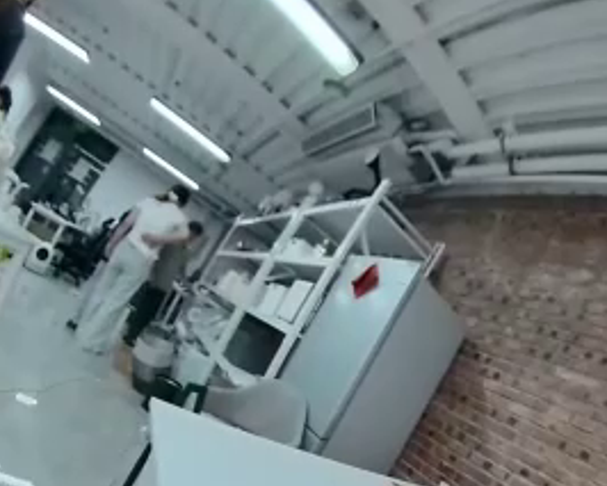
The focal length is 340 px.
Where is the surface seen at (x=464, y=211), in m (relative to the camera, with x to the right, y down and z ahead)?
(1.135, -0.284, 2.408)

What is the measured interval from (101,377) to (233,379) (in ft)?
4.446

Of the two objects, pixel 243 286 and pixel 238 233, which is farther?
pixel 238 233

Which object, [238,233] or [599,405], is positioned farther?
[238,233]

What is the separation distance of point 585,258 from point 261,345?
2.103 m

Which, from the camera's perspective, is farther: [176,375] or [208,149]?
[208,149]

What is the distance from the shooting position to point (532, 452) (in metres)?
1.011

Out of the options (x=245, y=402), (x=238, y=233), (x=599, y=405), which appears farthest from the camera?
(x=238, y=233)

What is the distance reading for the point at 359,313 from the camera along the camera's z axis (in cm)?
152.4

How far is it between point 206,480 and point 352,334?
3.619ft

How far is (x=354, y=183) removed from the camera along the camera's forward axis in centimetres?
344.6

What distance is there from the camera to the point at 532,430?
1.077m

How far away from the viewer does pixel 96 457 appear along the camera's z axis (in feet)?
4.740

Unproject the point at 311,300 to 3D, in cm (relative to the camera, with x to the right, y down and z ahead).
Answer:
(3.7, 29.3, 182.7)

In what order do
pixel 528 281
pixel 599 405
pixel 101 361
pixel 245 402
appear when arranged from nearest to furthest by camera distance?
pixel 599 405 → pixel 245 402 → pixel 528 281 → pixel 101 361

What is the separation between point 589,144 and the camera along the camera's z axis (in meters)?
1.518

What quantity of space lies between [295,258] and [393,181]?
121.2cm

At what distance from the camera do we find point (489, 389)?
1.372 m

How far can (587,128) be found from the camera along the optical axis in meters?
1.398

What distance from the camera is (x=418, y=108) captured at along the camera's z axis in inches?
105.17

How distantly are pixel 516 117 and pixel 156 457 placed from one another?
2.587m

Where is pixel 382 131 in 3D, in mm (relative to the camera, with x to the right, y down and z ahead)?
(573, -886, 2755)

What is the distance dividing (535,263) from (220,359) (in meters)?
2.154
